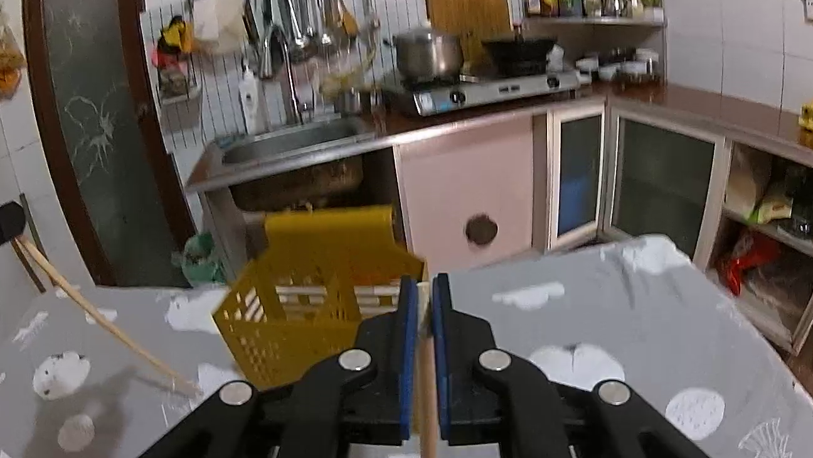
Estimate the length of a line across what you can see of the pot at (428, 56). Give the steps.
True span ≈ 22.5 cm
Opposite edges: (396, 58), (460, 47)
Apparent span = √((460 − 396)² + (58 − 47)²) = 65 px
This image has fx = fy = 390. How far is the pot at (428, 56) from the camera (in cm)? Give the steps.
Distance = focal length × true span ÷ apparent span = 390 × 22.5 ÷ 65 = 135.0 cm
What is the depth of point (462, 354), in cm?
8.4
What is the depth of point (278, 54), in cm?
129.3
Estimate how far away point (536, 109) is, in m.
1.274
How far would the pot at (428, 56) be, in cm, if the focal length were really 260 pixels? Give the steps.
Distance = focal length × true span ÷ apparent span = 260 × 22.5 ÷ 65 = 90.0 cm
